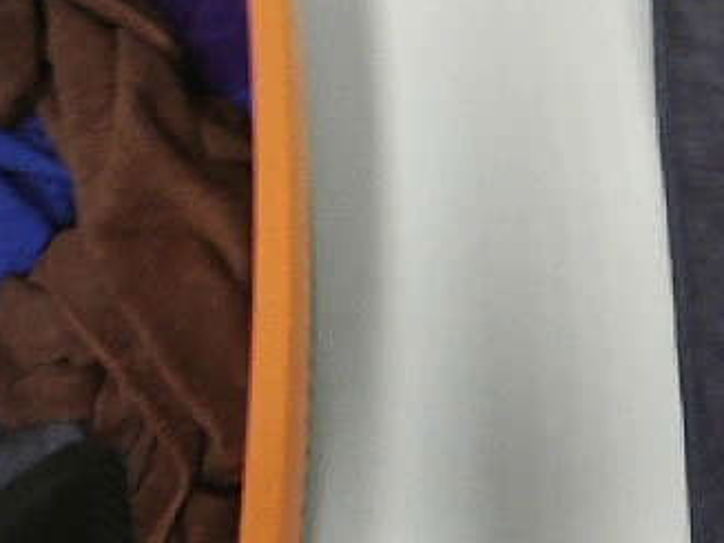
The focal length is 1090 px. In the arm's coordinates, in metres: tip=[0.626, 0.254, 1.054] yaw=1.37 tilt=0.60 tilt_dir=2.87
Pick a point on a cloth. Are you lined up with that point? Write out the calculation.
Cloth: pixel (125, 331)
Going straight down, the gripper lands at: (444, 501)
Error right in the image ≈ -0.110 m
Error up in the image ≈ 0.055 m
Image right, in the arm's axes = (cos(yaw), sin(yaw)) = (cos(1.37), sin(1.37)) = (0.199, 0.980)
Image up, in the arm's axes = (-sin(yaw), cos(yaw)) = (-0.980, 0.199)
Move = error right × image right + error up × image up = -0.110 × (0.199, 0.980) + 0.055 × (-0.980, 0.199) = (-0.076, -0.097) m
New position = tip + move = (0.626, 0.254) + (-0.076, -0.097) = (0.550, 0.157) m
Length of the move = √((-0.076)² + (-0.097)²) = 0.123 m
Lined up (within 0.02 m)? 0.123 ≥ 0.02, so no
